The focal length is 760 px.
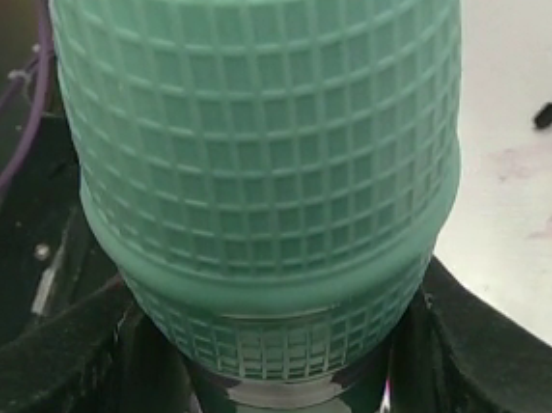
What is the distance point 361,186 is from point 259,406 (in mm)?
46

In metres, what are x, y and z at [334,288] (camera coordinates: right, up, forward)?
(0.007, -0.009, 0.084)

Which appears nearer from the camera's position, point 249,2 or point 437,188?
point 249,2

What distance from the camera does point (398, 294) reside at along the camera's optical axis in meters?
0.10

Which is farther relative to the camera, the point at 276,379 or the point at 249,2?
the point at 276,379

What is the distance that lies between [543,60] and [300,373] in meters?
0.58

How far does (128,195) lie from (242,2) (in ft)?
0.09

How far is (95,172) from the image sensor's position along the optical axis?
0.08 meters

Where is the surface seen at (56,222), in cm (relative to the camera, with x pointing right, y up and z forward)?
(-16.6, -1.1, 59.1)

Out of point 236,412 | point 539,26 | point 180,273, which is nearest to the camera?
point 180,273

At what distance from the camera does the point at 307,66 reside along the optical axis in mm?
65

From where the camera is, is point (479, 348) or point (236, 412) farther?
point (236, 412)

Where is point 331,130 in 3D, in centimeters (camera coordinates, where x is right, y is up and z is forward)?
(0.5, 0.7, 7.0)

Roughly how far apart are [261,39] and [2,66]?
70.1cm

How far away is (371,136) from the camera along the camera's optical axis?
0.236ft

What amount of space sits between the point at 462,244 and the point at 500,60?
0.18 meters

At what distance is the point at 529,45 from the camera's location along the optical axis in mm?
625

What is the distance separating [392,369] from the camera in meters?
0.12

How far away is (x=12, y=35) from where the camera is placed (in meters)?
0.73

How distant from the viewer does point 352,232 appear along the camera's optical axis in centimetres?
8.0

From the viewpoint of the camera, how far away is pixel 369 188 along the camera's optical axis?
0.251 feet

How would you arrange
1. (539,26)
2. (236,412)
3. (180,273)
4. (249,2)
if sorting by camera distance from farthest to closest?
(539,26)
(236,412)
(180,273)
(249,2)

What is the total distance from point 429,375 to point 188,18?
5.2cm
